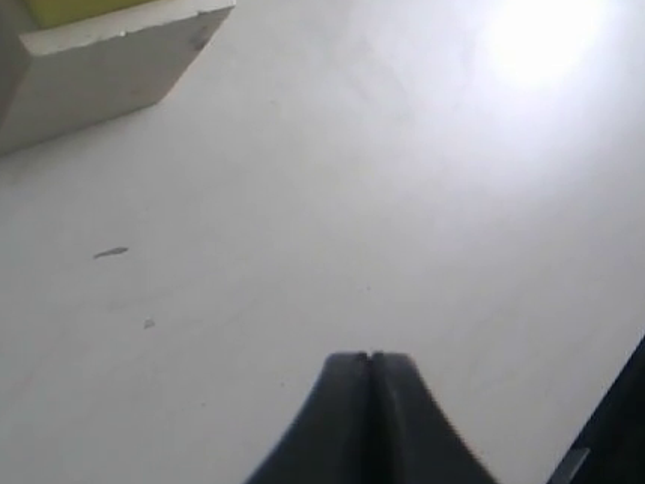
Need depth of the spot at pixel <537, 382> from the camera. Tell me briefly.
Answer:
The depth is 16.0 inches.
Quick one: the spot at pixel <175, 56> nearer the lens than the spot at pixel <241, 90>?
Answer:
yep
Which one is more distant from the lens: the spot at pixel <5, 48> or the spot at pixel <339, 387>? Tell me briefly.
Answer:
The farther one is the spot at pixel <5, 48>.
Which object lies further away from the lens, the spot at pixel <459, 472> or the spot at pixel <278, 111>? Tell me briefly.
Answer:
That would be the spot at pixel <278, 111>.
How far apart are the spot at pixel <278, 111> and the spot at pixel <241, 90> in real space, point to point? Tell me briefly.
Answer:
About 0.8 inches.
